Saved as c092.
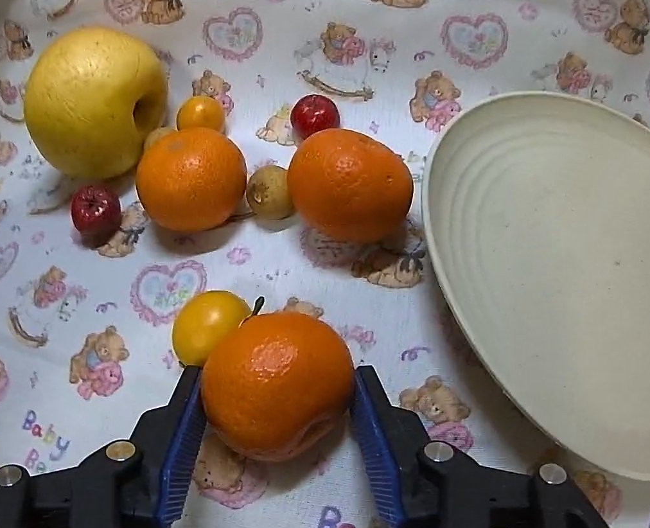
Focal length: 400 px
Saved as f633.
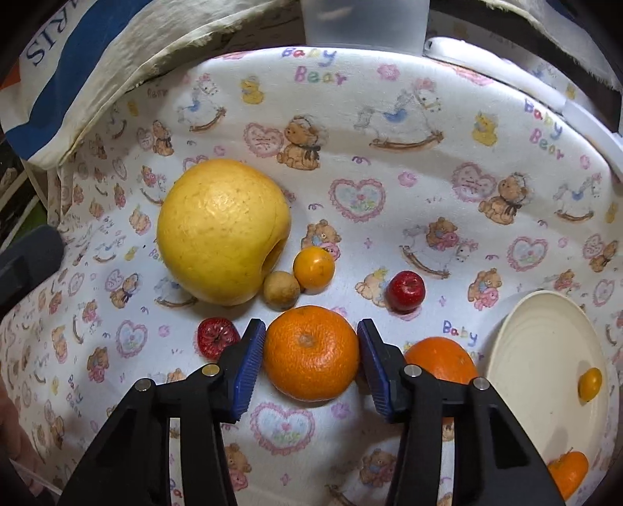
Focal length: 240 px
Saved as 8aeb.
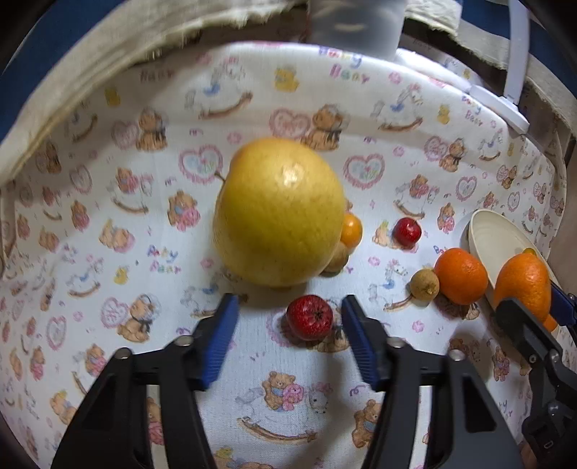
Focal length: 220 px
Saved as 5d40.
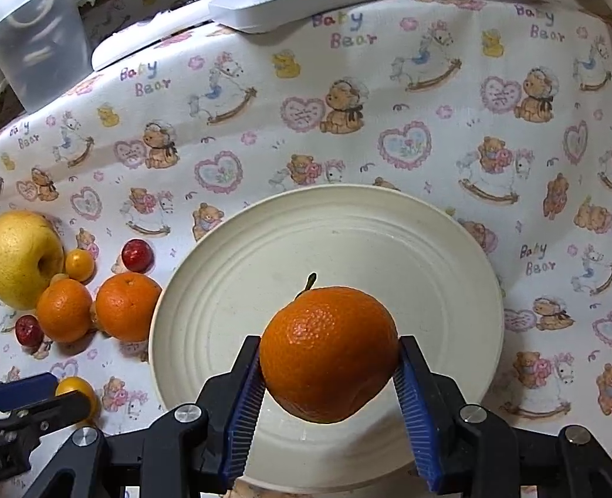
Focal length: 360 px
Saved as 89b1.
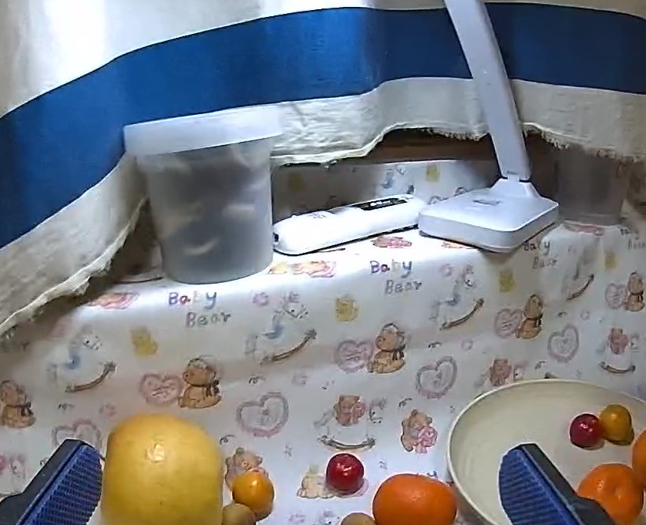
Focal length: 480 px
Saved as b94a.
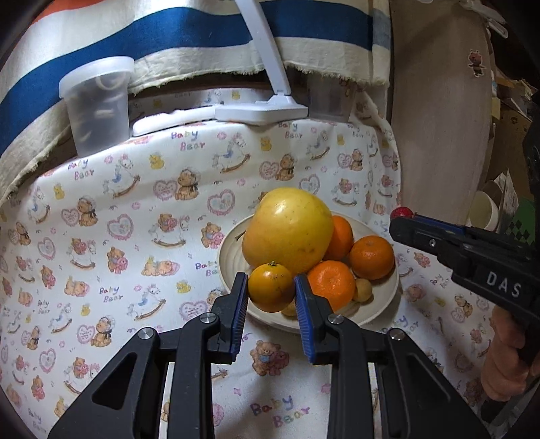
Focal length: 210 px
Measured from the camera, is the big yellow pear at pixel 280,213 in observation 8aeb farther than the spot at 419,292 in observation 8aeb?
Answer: No.
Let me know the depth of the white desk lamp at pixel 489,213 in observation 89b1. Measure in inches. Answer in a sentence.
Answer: The distance from the camera to the white desk lamp at pixel 489,213 in observation 89b1 comes out to 13.7 in.
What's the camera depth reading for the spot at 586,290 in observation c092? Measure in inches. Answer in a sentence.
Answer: Judging by eye, the spot at 586,290 in observation c092 is 5.5 in from the camera.
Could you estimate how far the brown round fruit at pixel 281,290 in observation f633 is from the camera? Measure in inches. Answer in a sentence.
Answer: The distance between the lens and the brown round fruit at pixel 281,290 in observation f633 is 5.8 in.
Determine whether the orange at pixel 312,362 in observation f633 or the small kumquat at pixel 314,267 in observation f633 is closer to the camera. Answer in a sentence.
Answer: Between the orange at pixel 312,362 in observation f633 and the small kumquat at pixel 314,267 in observation f633, the lens is nearest to the orange.
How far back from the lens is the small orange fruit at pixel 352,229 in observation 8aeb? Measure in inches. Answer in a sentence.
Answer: The camera is separated from the small orange fruit at pixel 352,229 in observation 8aeb by 6.5 in.
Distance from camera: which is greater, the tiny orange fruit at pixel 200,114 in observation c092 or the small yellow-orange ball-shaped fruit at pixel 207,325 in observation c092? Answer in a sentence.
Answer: Given the tiny orange fruit at pixel 200,114 in observation c092 and the small yellow-orange ball-shaped fruit at pixel 207,325 in observation c092, the farther one from the lens is the tiny orange fruit.
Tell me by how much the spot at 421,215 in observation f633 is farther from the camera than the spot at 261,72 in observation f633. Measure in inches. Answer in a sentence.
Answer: The additional distance from the camera to the spot at 421,215 in observation f633, beyond the spot at 261,72 in observation f633, is 1.4 in.
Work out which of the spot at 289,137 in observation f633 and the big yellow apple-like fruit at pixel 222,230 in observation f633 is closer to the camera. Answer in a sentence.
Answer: Looking at the spot at 289,137 in observation f633 and the big yellow apple-like fruit at pixel 222,230 in observation f633, the camera sits closer to the big yellow apple-like fruit at pixel 222,230 in observation f633.
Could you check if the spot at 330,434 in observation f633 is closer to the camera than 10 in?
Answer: Yes.
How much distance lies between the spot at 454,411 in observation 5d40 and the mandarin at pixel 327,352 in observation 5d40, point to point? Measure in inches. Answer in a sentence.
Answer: A straight line from the spot at 454,411 in observation 5d40 to the mandarin at pixel 327,352 in observation 5d40 would be 1.5 in long.
